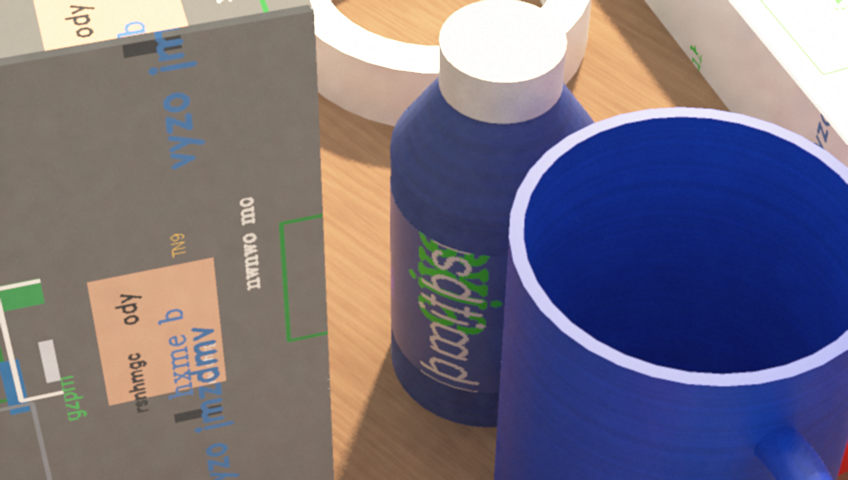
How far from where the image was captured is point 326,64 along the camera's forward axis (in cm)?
58.2

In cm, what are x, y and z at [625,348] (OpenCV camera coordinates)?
(5.2, 2.8, 47.9)

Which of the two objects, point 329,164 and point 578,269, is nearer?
point 578,269

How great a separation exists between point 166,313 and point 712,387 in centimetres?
11.1

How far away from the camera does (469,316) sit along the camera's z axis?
0.47 metres

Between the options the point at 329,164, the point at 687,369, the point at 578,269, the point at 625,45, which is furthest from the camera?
the point at 625,45

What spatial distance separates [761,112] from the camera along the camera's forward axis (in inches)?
22.44

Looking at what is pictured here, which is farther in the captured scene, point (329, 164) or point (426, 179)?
point (329, 164)

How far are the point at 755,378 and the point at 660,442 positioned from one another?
0.03 m

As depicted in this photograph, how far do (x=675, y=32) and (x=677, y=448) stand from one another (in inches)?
10.11

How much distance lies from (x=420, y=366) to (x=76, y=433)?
6.43 inches

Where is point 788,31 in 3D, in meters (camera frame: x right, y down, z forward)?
(0.110, -0.063, 0.559)

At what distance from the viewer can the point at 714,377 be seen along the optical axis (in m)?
0.37

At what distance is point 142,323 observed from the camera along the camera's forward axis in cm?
32.9

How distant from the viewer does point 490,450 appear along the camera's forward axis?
49.7cm

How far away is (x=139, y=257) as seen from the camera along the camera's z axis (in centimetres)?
31.7

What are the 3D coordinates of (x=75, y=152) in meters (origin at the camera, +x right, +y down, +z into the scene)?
(-0.056, -0.014, 0.296)

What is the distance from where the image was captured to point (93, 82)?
0.942 ft

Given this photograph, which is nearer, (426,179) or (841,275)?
(841,275)

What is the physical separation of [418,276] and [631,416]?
0.10 m

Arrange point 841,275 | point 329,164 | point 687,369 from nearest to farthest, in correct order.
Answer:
point 841,275 < point 687,369 < point 329,164

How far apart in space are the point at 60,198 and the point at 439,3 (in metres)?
0.34

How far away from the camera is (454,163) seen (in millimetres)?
444
